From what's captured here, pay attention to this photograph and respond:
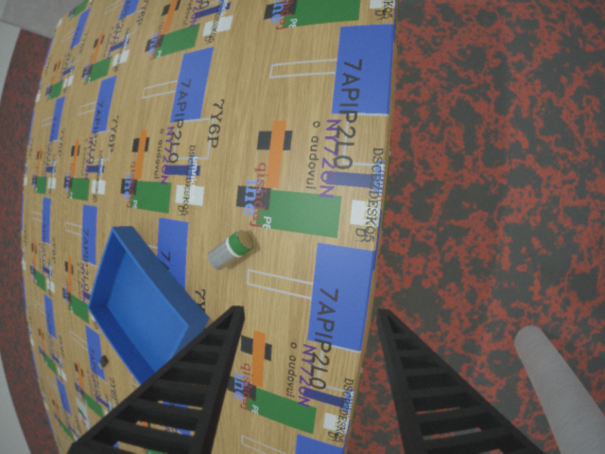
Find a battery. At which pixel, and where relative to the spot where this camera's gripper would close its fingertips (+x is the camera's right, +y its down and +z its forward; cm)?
(231, 250), offset (-8.0, -0.7, 23.3)

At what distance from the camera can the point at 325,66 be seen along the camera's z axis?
0.327 metres

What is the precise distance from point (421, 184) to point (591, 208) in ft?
1.649

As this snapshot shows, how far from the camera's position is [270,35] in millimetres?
356

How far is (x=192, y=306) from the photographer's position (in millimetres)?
397

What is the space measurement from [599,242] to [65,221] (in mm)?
1304

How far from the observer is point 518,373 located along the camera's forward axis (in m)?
0.735

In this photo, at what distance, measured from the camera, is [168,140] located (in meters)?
0.426

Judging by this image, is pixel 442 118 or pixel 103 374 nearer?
pixel 103 374

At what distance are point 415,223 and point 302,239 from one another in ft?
1.987

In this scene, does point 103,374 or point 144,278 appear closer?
point 144,278

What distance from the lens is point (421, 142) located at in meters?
0.850

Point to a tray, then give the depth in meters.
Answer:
(140, 305), 0.456 meters

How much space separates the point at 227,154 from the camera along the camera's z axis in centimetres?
38.2

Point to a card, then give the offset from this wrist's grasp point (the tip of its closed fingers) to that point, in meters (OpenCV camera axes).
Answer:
[82, 413], offset (-0.561, 0.432, 0.491)

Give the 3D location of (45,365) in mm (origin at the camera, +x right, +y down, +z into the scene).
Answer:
(-747, 395, 694)

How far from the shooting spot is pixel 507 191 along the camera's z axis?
2.476ft

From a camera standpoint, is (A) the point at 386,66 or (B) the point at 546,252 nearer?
(A) the point at 386,66

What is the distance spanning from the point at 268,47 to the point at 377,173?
20.6 cm

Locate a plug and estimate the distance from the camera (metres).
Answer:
(103,361), 0.514 metres

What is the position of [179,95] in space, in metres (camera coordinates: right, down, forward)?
(-0.175, -0.185, 0.418)
